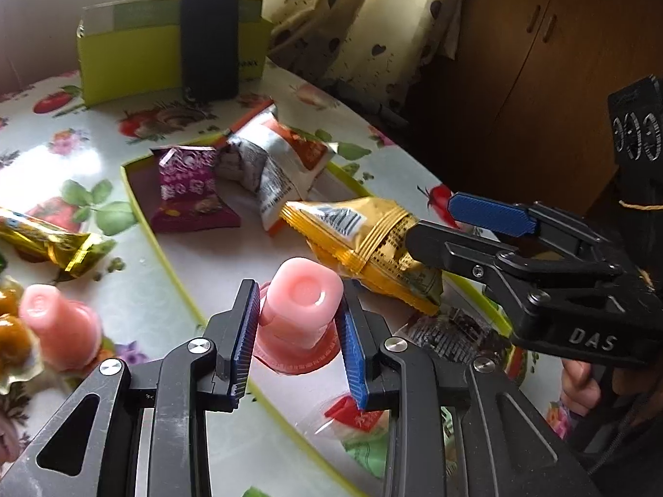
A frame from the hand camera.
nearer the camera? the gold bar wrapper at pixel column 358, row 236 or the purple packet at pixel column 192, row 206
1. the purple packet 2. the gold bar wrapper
2.
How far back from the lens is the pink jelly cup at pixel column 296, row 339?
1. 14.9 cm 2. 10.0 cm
2.
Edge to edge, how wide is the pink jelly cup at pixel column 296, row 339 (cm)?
2.5 cm
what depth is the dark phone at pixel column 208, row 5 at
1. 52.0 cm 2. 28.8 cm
2.
